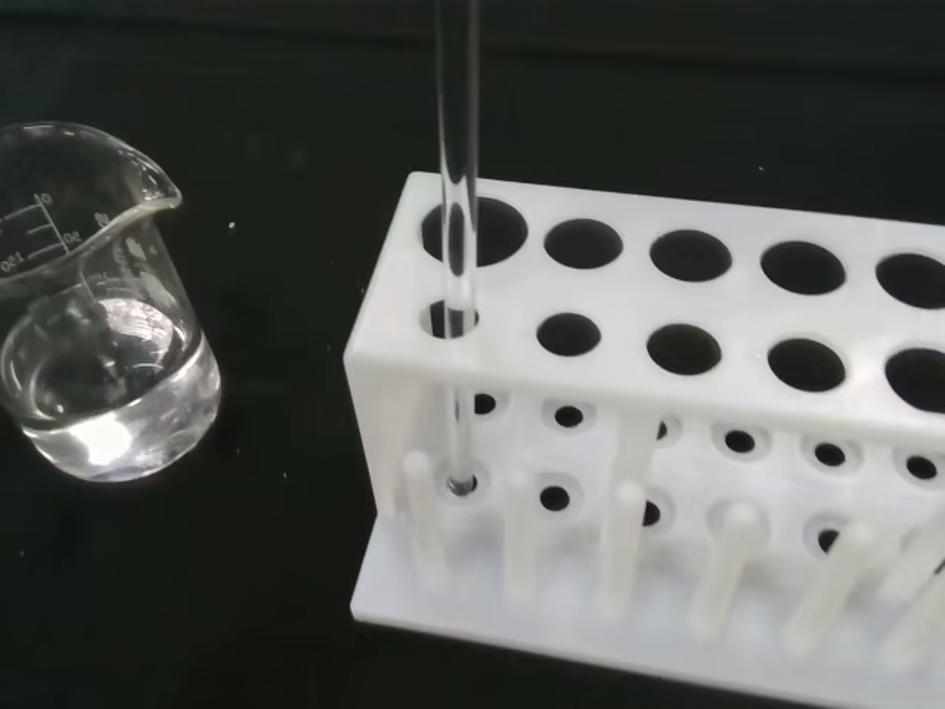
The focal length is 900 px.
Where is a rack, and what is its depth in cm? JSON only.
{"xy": [650, 387], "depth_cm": 21.1}
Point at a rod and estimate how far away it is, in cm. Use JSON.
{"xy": [455, 222], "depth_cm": 20.6}
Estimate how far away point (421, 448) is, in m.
0.261
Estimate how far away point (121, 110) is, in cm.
42.9
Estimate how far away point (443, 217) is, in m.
0.207
